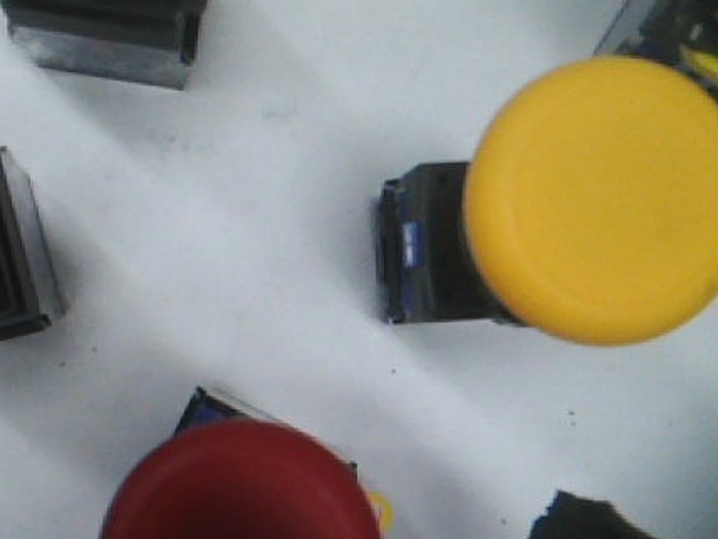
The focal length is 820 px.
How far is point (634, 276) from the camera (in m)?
0.108
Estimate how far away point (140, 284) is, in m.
0.180
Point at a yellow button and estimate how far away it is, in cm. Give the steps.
Location: (609, 188)
Edges: (608, 56), (608, 343)
Span in the image = 343 - 56 = 287 px
Real span: about 3.8 cm
Depth = focal length * real span / span in the image = 820 * 3.8 / 287 = 10.9 cm
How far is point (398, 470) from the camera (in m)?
0.183
